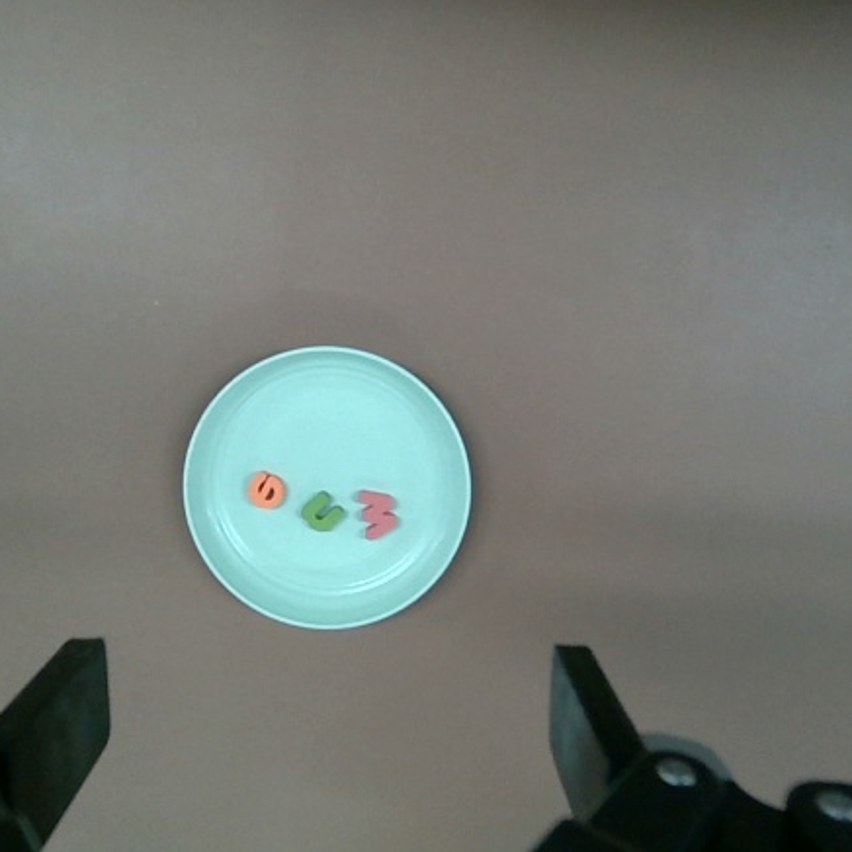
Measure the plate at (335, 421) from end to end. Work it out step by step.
Actual size ≈ 19.8 cm
Endpoints: (184, 487), (469, 487)
Size in the image = 469 - 184 = 285 px
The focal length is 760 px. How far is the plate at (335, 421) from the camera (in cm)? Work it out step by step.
Distance = focal length × actual size / size in the image = 760 × 19.8 / 285 = 52.8 cm
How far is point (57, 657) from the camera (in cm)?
13.9
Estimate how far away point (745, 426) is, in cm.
53.1
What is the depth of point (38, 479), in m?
0.552
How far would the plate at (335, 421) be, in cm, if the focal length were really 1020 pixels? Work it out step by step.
Distance = focal length × actual size / size in the image = 1020 × 19.8 / 285 = 70.9 cm
